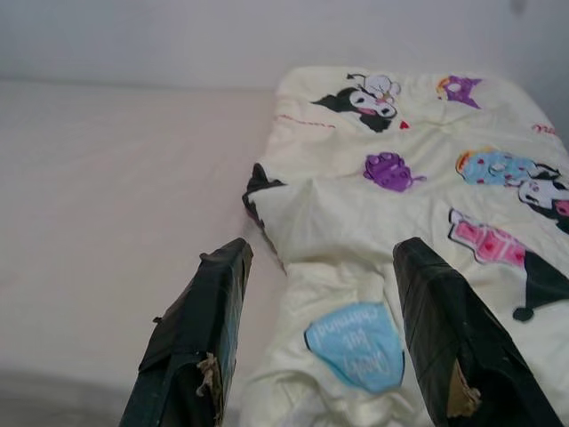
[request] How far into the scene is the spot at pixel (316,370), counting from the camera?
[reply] 30.3cm.
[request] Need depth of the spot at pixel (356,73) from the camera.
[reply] About 89.1cm from the camera.
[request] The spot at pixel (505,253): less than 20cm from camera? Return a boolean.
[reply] False
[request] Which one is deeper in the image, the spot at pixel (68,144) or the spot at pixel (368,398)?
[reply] The spot at pixel (68,144) sits farther back.
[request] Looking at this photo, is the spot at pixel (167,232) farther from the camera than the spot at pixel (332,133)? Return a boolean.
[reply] False
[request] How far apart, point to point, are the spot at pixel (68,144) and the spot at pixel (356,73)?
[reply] My estimate is 71.7cm.
